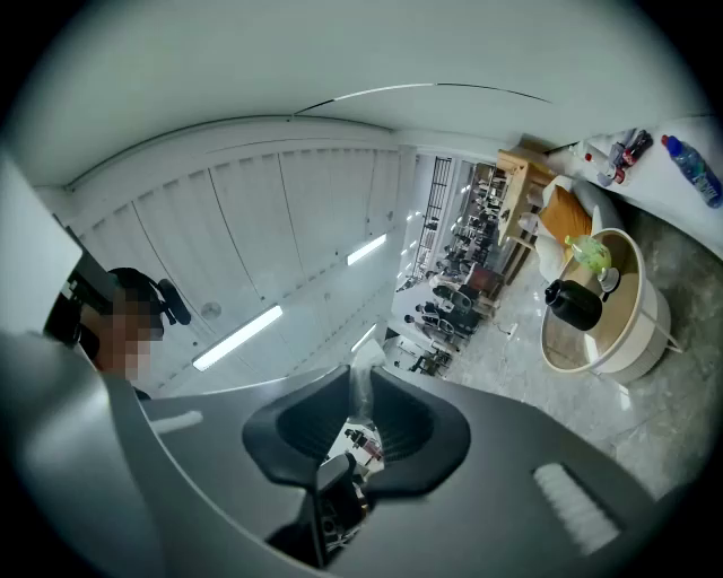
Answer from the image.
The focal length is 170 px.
Straight-line distance, the spot at pixel [366, 260] to the spot at pixel [264, 340]? I need it in m. Roughly is fine. -> 2.6 metres
what is distance of the spot at pixel [227, 346] to the camera
I need it in m. Roughly is fine. -> 1.5 metres
Could you estimate how far the spot at pixel [264, 340] is from the camera? I need it in m. Roughly is fine. -> 2.4 metres
which is deeper the spot at pixel [293, 222] or the spot at pixel [366, 260] -> the spot at pixel [366, 260]
State how much farther from the camera the spot at pixel [402, 150] is than the spot at pixel [406, 130]. I need it in m. Roughly is fine. -> 0.8 metres
What distance separates the spot at pixel [351, 171] from the camera? I need it in m. Roughly is fine. -> 2.3 metres
